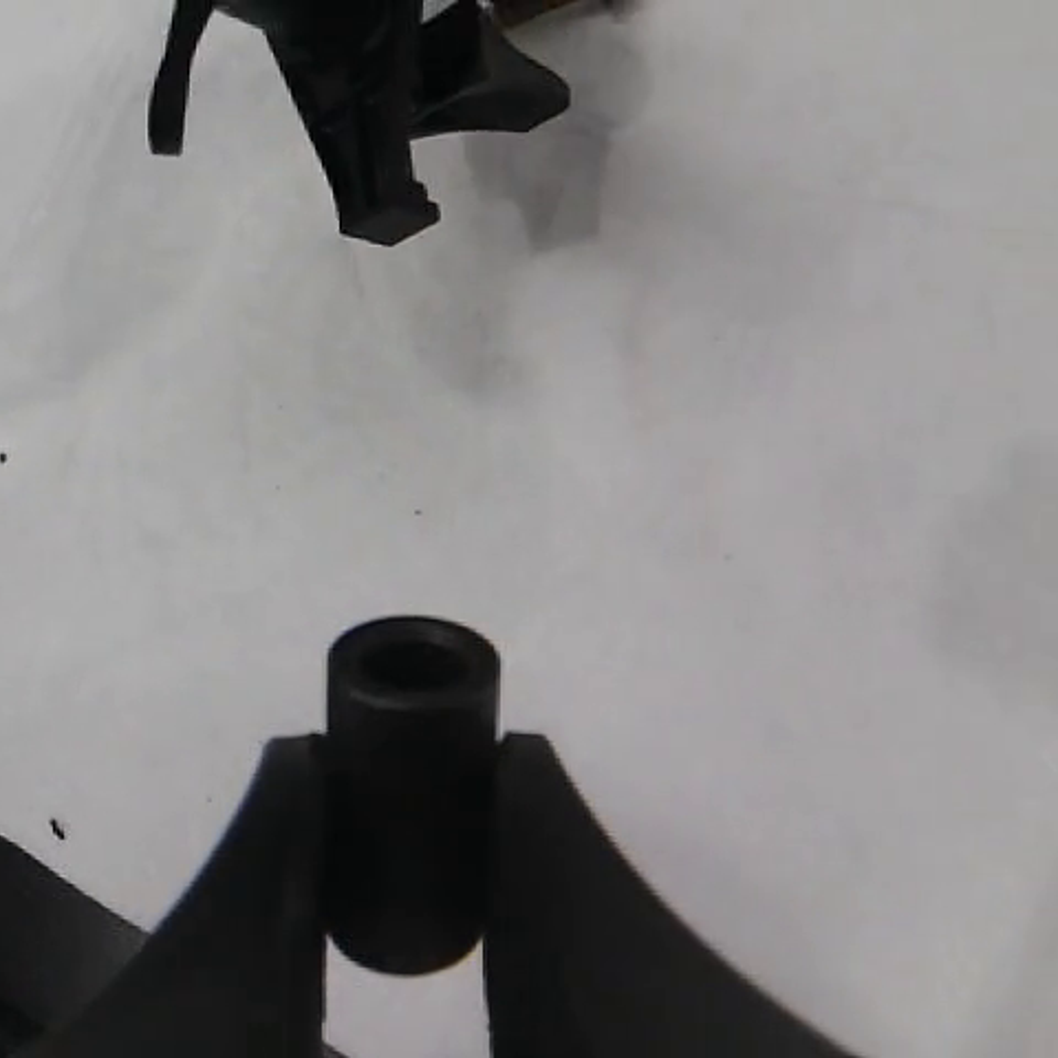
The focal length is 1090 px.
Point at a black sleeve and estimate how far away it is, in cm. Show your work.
Pixel: (408, 805)
Edge pixels: (412, 618), (412, 975)
Size in the image = 975 - 618 = 357 px
Real size ≈ 3.5 cm
Distance = focal length × real size / size in the image = 1090 × 3.5 / 357 = 10.7 cm
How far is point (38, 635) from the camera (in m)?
0.391
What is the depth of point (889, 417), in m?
0.320
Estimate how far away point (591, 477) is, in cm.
34.3
